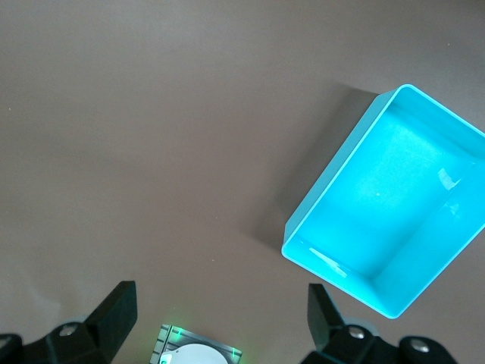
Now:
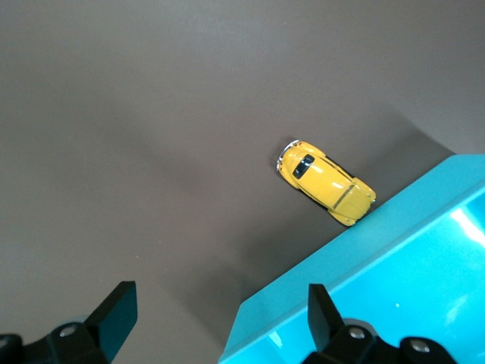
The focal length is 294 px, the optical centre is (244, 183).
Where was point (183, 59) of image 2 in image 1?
[206, 95]
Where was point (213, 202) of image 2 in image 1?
[250, 170]
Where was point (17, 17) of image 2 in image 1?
[108, 105]
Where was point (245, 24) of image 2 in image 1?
[234, 64]
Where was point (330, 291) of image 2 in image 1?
[325, 190]
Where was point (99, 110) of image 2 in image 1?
[168, 140]
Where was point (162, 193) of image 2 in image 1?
[219, 175]
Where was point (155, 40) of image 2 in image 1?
[187, 90]
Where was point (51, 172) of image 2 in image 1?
[152, 185]
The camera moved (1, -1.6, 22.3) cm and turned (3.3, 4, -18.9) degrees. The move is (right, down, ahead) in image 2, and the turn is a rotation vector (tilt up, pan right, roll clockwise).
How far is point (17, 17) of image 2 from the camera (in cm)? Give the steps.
Same point in image 1: (108, 105)
Lens distortion: small
Without the rotation = (108, 105) rotated by (-3.3, -4, 18.9) degrees = (116, 77)
Shift in x = 116 - 17 = 99 px
Pixels from centre = 116 - 244 = -128 px
Depth = (focal length · move right - pixels from centre · move ahead) / shift = (294 · 1 - (-128) · 22.3) / 99 = (294 - (-2854.4)) / 99 = 3148.4 / 99 = 31.8 cm
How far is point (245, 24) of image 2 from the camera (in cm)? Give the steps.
Same point in image 1: (234, 64)
Lens distortion: small
Without the rotation = (234, 64) rotated by (-3.3, -4, 18.9) degrees = (250, 83)
Shift in y = 83 - 24 = 59 px
Pixels from centre = 83 - 183 = -100 px
Depth = (focal length · move down - pixels from centre · move ahead) / shift = (294 · (-1.6) - (-100) · 22.3) / 59 = (-470.4 - (-2230)) / 59 = 1759.6 / 59 = 29.8 cm
